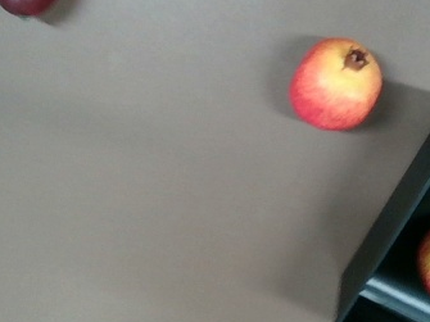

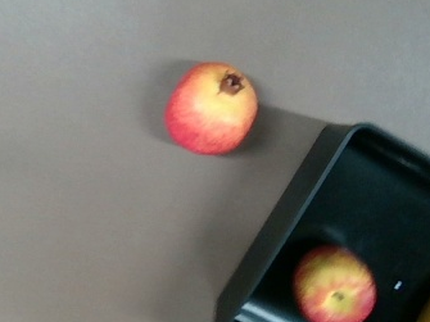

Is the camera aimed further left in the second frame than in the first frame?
no
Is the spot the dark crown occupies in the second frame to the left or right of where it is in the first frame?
left
